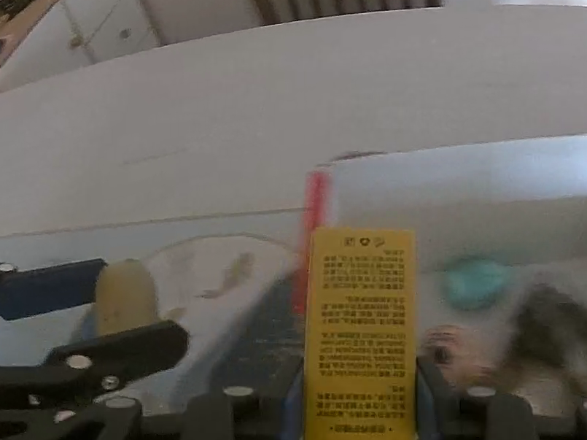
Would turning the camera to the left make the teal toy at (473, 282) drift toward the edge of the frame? Yes.
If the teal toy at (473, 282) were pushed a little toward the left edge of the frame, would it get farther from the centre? No.
